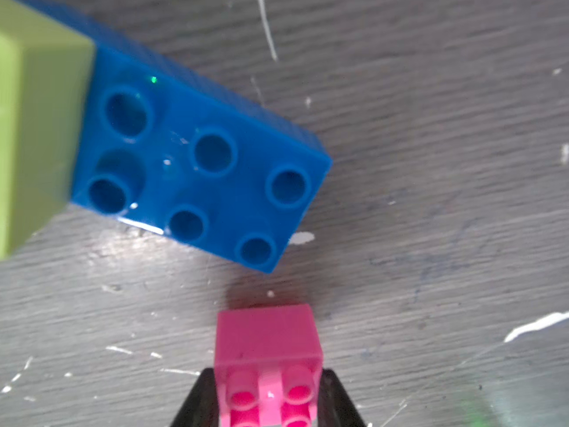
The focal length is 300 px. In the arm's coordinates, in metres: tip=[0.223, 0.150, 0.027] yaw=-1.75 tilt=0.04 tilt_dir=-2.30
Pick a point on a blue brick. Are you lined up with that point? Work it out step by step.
Blue brick: at (198, 162)
Spot straight below the gripper: (278, 383)
Offset right in the picture ~ -0.016 m
Offset up in the picture ~ 0.071 m
Picture right, in the arm's axes = (cos(yaw), sin(yaw)) = (cos(-1.75), sin(-1.75)) = (-0.178, -0.984)
Picture up, in the arm's axes = (-sin(yaw), cos(yaw)) = (0.984, -0.178)
Move = offset right * picture right + offset up * picture up = -0.016 * (-0.178, -0.984) + 0.071 * (0.984, -0.178) = (0.073, 0.003) m
Goal = tip + move = (0.223, 0.150) + (0.073, 0.003) = (0.296, 0.153) m
Length of the move = sqrt(0.073**2 + 0.003**2) = 0.073 m
Lined up (within 0.02 m)? 0.073 >= 0.02, so no
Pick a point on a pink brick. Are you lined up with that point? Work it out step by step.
Pink brick: at (266, 341)
Spot straight below the gripper: (278, 383)
Offset right in the picture ~ -0.003 m
Offset up in the picture ~ 0.014 m
Picture right, in the arm's axes = (cos(yaw), sin(yaw)) = (cos(-1.75), sin(-1.75)) = (-0.178, -0.984)
Picture up, in the arm's axes = (-sin(yaw), cos(yaw)) = (0.984, -0.178)
Move = offset right * picture right + offset up * picture up = -0.003 * (-0.178, -0.984) + 0.014 * (0.984, -0.178) = (0.014, 0.000) m
Goal = tip + move = (0.223, 0.150) + (0.014, 0.000) = (0.237, 0.150) m
Length of the move = sqrt(0.014**2 + 0.000**2) = 0.014 m
Lined up (within 0.02 m)? 0.014 < 0.02, so yes
